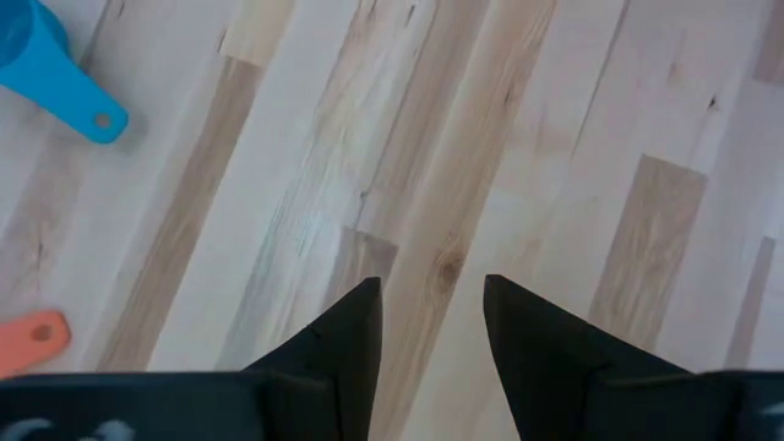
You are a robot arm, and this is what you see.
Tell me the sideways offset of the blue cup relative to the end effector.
234mm left

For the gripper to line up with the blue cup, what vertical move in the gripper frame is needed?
60mm up

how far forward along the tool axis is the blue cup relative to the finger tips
168mm

